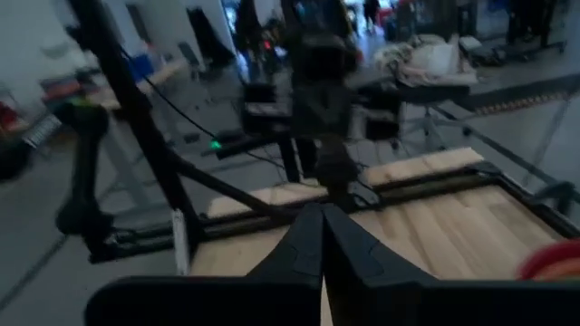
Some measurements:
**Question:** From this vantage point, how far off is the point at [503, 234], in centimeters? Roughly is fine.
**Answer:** 54 cm

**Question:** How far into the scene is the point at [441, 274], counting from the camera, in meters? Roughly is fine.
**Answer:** 0.50 m

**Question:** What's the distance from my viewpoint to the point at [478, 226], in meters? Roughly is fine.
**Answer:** 0.57 m

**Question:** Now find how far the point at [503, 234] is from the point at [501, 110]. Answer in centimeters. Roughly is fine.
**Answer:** 278 cm

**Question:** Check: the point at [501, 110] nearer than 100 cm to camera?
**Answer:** no

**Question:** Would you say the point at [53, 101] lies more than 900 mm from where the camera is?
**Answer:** yes

